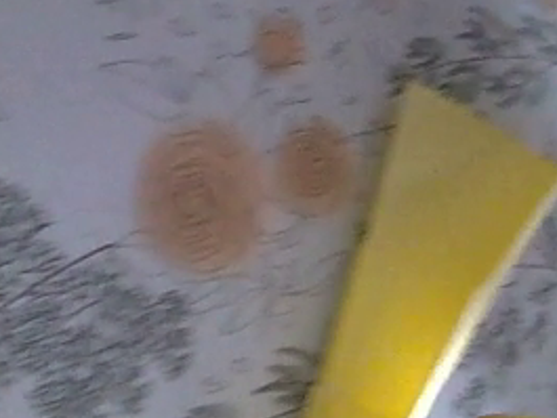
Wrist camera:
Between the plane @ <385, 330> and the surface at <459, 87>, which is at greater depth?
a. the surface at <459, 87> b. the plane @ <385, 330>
a
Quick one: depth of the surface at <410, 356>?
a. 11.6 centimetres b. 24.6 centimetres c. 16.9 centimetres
b
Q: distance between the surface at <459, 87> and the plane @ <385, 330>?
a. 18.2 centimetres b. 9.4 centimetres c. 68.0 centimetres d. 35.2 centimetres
b
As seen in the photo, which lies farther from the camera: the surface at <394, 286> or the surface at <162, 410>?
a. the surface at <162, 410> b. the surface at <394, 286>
b
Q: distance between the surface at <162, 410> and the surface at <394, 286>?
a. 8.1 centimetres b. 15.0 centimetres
a
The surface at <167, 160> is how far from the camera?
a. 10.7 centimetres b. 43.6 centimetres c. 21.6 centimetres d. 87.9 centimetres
c
